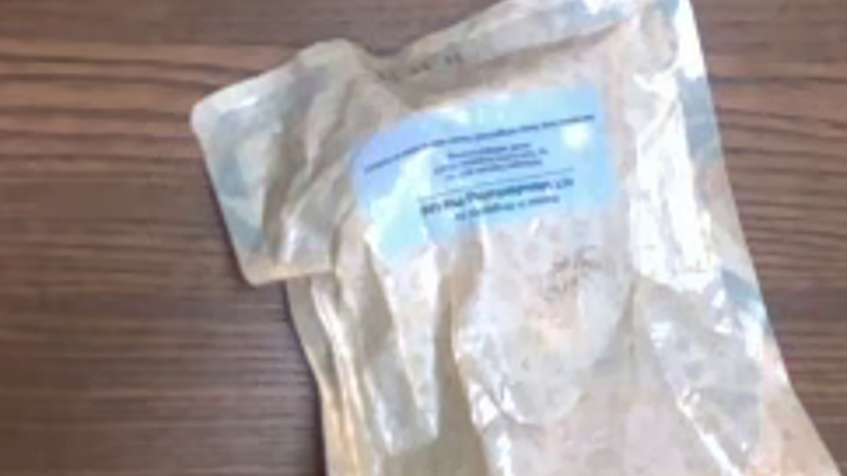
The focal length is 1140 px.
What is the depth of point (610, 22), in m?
0.336
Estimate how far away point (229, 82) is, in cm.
32.8
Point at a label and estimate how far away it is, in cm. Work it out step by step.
Location: (495, 162)
Edges: (362, 196), (604, 136)
Size in pixels = √((604 - 362)² + (196 - 136)²) = 249 px
Real size ≈ 7.1 cm
Depth = focal length · real size / size in pixels = 1140 · 7.1 / 249 = 32.5 cm
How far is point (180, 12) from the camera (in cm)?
32.7
